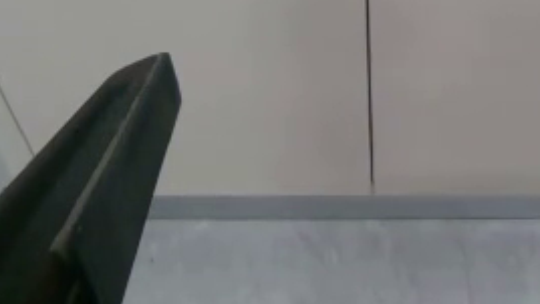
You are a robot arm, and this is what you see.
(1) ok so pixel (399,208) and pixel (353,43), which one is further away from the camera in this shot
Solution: Pixel (399,208)
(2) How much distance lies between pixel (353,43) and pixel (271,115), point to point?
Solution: 141 mm
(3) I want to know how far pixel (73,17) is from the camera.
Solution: 686 mm
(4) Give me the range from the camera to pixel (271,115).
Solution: 757 mm
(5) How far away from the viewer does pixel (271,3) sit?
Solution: 644 mm
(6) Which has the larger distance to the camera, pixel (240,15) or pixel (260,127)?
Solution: Pixel (260,127)
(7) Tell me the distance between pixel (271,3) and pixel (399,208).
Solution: 404 mm
